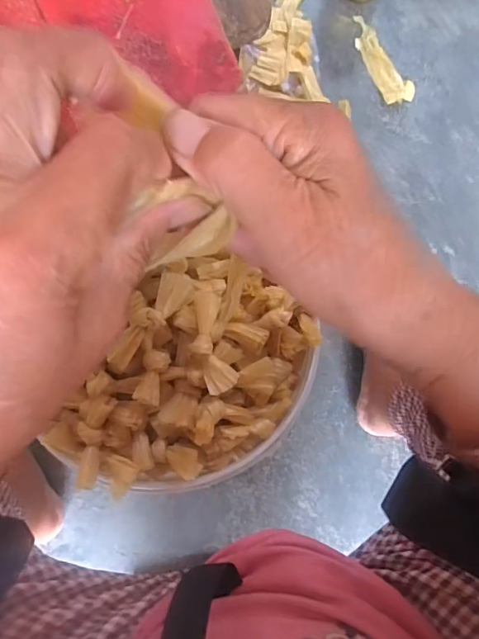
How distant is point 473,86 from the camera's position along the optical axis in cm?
76.5

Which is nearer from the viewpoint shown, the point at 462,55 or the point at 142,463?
the point at 142,463

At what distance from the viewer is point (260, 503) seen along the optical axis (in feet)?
2.129

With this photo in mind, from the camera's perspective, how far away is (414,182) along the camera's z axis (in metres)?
0.734

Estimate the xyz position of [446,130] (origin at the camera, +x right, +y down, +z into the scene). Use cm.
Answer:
(32.0, -29.2, 75.5)

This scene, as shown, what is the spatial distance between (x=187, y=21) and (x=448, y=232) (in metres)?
0.599

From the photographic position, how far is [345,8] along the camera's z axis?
0.758 m

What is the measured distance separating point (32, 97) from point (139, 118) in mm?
44

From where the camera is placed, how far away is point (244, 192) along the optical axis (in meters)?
0.151

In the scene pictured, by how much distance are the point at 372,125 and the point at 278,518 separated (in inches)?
23.10

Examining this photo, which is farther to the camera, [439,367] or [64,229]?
[439,367]

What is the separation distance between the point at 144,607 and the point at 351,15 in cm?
82.6

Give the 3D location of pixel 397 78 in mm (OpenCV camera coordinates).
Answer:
(240, -366, 741)

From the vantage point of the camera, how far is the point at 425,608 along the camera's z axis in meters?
0.308

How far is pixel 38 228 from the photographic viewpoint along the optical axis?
0.121m

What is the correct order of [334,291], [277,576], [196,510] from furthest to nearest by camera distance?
1. [196,510]
2. [277,576]
3. [334,291]

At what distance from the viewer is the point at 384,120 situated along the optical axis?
74.3 centimetres

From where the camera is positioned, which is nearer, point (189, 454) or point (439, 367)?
point (439, 367)

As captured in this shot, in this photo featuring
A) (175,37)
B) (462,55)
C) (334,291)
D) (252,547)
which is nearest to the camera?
(334,291)

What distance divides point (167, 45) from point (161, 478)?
12.46 inches

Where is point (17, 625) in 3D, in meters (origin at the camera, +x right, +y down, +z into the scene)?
(-0.123, 0.170, 0.272)

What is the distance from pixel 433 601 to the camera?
0.306 metres

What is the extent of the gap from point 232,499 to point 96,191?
578 mm
